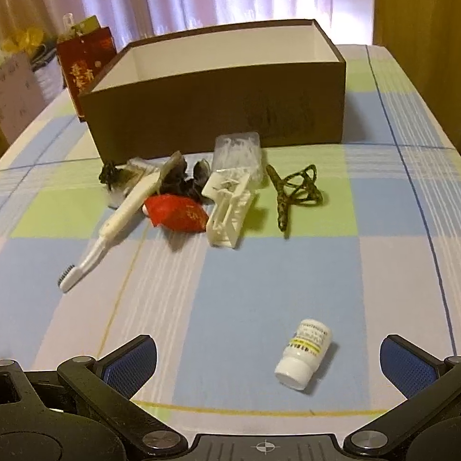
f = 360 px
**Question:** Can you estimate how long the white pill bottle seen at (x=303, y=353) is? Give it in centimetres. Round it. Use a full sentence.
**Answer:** At full length, the white pill bottle seen at (x=303, y=353) measures close to 5 cm.

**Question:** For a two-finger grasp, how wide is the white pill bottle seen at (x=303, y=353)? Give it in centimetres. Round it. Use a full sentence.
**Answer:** Measured across, the white pill bottle seen at (x=303, y=353) comes to 3 cm.

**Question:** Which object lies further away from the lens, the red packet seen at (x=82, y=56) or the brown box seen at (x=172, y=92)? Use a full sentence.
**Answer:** In this photo, of the red packet seen at (x=82, y=56) and the brown box seen at (x=172, y=92), the more distant one is the red packet.

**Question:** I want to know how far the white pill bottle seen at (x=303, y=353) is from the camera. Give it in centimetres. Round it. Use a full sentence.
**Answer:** The white pill bottle seen at (x=303, y=353) sits 24 cm from the camera.

